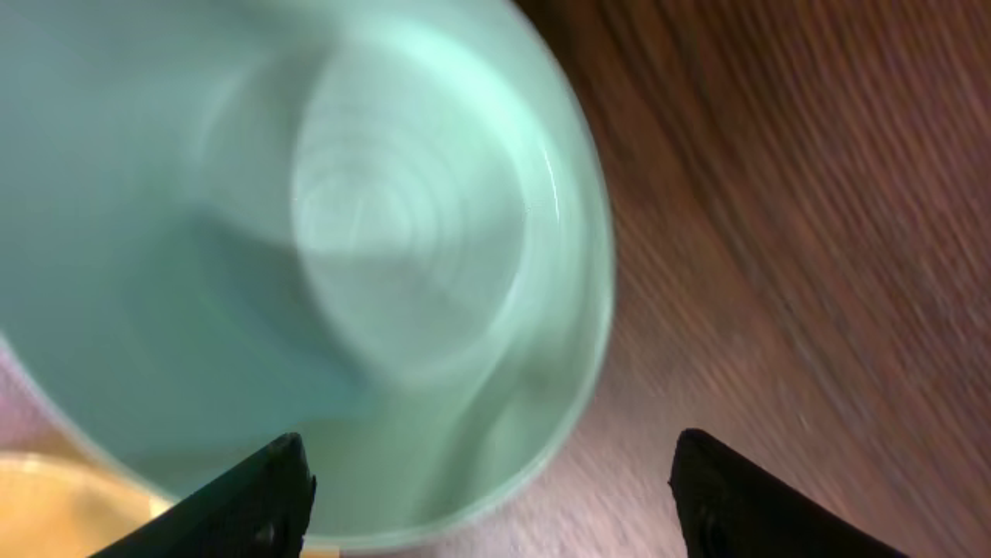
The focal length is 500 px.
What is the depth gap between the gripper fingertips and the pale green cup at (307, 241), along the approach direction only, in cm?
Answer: 5.6 cm
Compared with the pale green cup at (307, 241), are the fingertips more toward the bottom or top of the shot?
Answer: bottom
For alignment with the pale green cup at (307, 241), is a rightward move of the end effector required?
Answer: no
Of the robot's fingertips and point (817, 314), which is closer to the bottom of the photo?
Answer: the robot's fingertips
